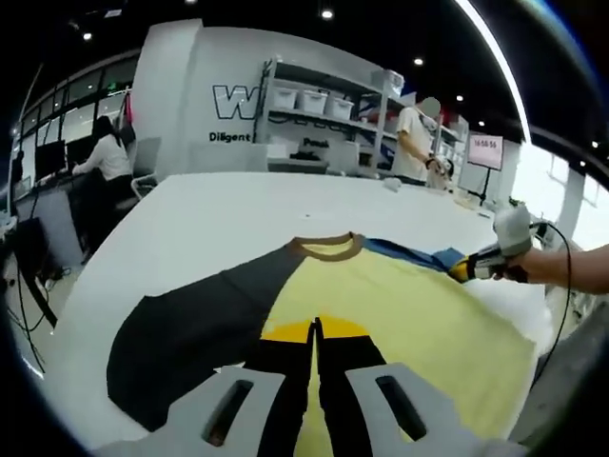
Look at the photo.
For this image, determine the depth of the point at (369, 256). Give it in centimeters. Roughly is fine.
35 cm
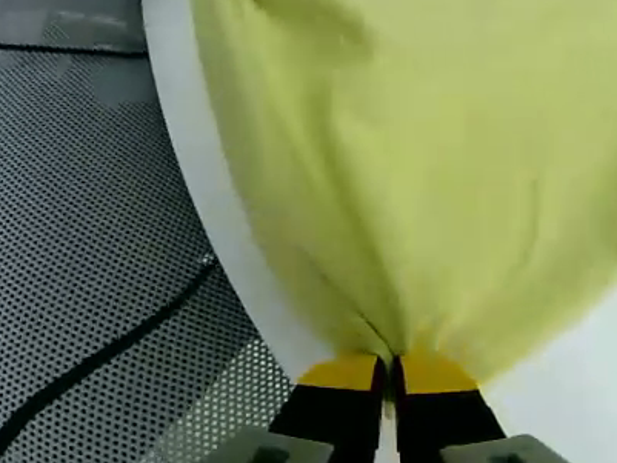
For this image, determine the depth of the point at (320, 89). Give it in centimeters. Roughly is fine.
13 cm
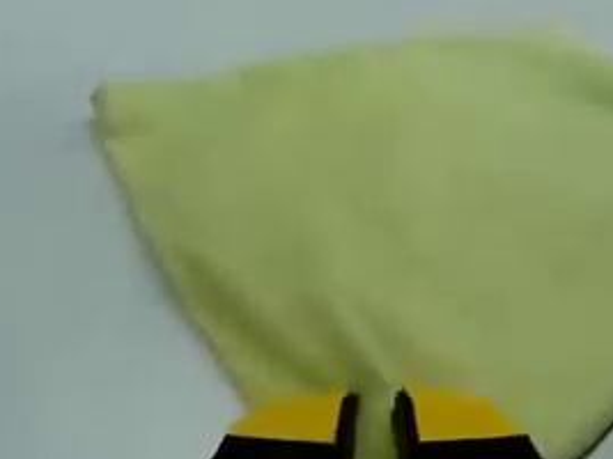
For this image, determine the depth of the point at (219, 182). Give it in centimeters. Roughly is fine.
18 cm
